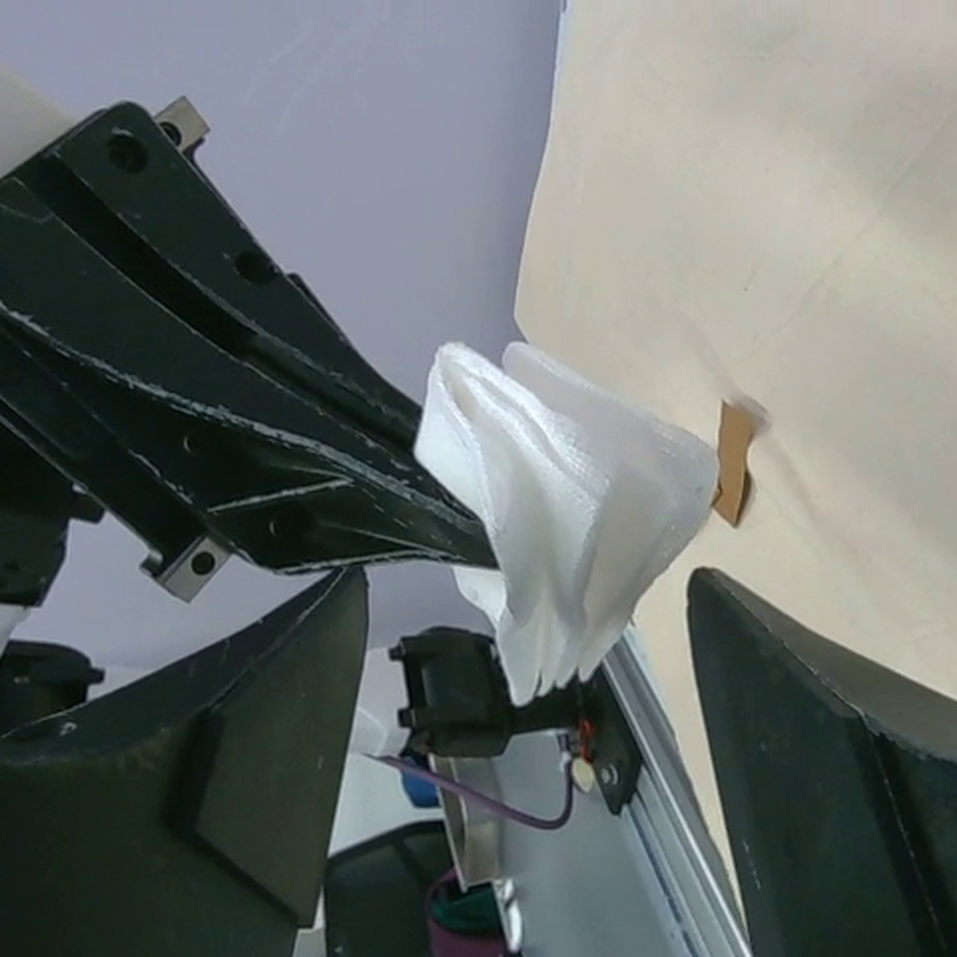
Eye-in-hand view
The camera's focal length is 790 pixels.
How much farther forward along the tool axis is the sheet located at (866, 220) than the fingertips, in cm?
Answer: 16.9 cm
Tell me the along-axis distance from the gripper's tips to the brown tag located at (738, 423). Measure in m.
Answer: 0.173 m
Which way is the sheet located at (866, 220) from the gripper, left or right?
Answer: right
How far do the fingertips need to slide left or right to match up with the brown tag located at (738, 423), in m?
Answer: 0.095 m right
